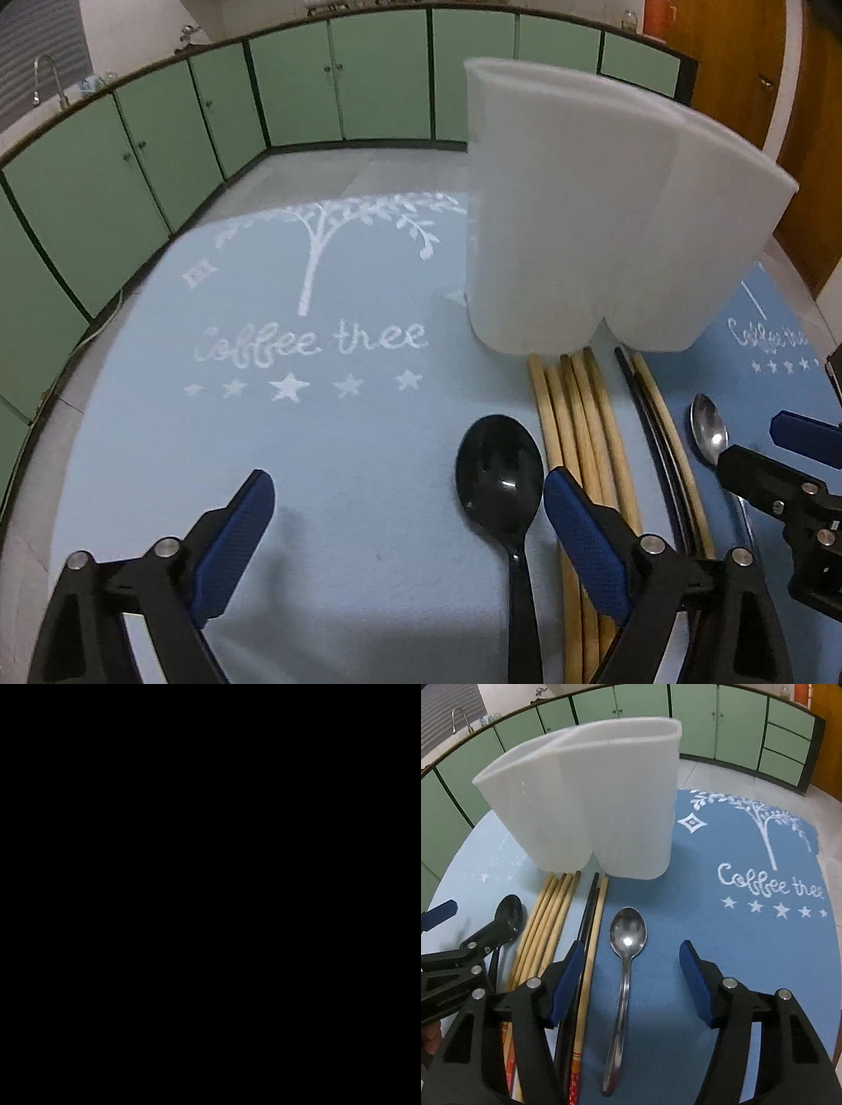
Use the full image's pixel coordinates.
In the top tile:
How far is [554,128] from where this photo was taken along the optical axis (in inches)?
3.28

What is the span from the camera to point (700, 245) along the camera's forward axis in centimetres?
11.4

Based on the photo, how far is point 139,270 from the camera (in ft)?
3.622

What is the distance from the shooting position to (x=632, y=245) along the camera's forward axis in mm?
120

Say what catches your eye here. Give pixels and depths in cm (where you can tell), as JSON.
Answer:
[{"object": "black spoon", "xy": [500, 481], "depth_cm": 11.5}, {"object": "sink tap", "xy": [55, 72]}, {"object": "metal spoon", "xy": [707, 428], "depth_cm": 13.3}, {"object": "white two-compartment utensil holder", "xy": [585, 217], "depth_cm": 10.7}]

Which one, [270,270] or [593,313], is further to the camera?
[270,270]

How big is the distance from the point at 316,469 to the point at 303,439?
0.60 inches

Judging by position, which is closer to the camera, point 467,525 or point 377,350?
point 467,525

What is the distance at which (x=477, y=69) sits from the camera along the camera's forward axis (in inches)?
4.02

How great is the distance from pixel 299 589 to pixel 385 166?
1665mm

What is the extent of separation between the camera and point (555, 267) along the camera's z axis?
127mm

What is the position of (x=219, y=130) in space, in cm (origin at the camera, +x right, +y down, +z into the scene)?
(-93.9, -103.5, 129.7)

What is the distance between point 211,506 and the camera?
0.124m

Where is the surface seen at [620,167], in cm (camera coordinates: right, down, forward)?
(6.1, -5.5, 8.9)

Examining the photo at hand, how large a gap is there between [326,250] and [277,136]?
1.965m

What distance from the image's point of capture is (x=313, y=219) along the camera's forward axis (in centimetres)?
24.8

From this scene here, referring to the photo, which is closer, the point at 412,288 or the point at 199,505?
the point at 199,505

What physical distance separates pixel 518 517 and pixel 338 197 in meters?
1.416
